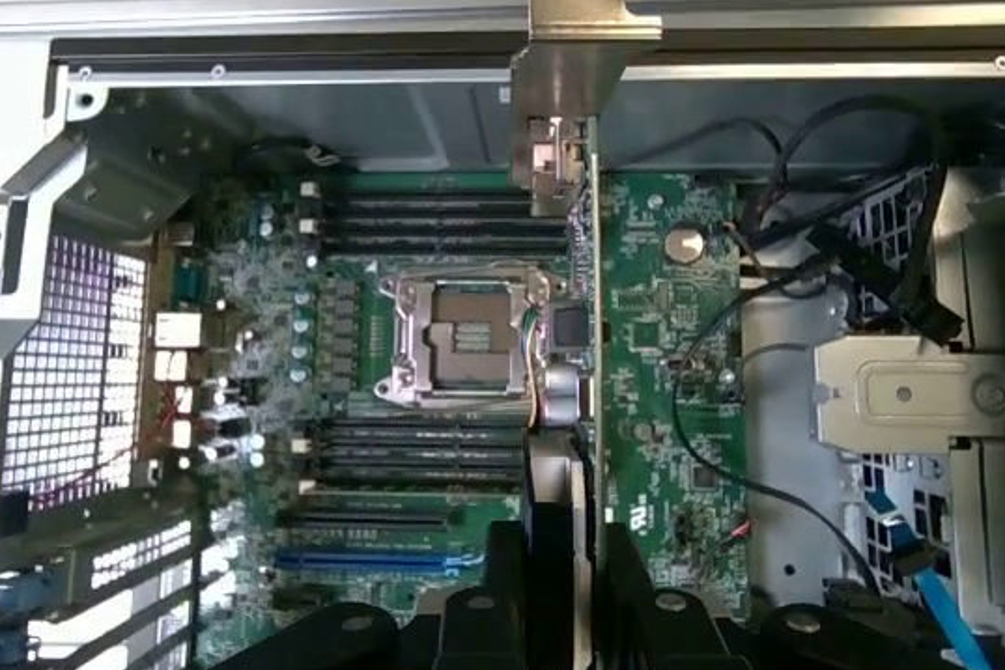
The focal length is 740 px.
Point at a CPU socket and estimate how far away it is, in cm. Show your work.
Pixel: (458, 318)
Endpoints: (463, 267), (463, 404)
Apparent span = 404 − 267 = 137 px
True span ≈ 7.3 cm
Distance from the camera = focal length × true span ÷ apparent span = 740 × 7.3 ÷ 137 = 39.4 cm
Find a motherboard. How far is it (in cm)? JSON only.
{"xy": [396, 318], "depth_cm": 39.5}
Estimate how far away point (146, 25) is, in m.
0.45
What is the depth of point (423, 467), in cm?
38.5
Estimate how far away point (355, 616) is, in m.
0.10
